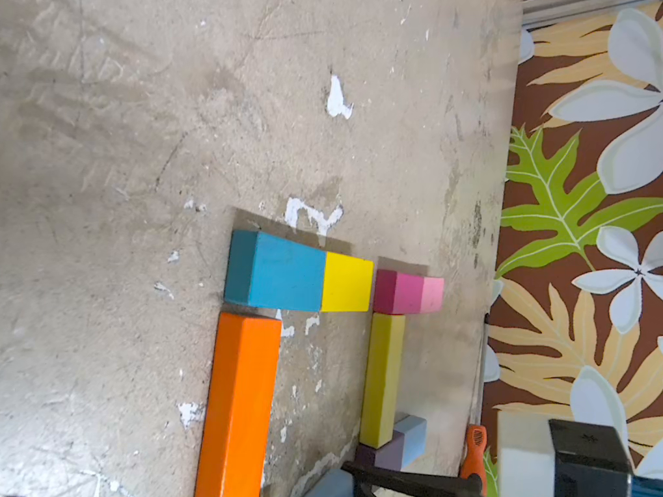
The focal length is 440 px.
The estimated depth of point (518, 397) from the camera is 76 centimetres.
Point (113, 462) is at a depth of 14 centimetres.
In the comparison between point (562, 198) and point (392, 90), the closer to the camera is point (392, 90).
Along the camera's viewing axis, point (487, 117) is 60 centimetres out.
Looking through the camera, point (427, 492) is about 27 centimetres away.
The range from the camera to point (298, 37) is 22 centimetres.
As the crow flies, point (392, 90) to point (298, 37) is 12 centimetres.
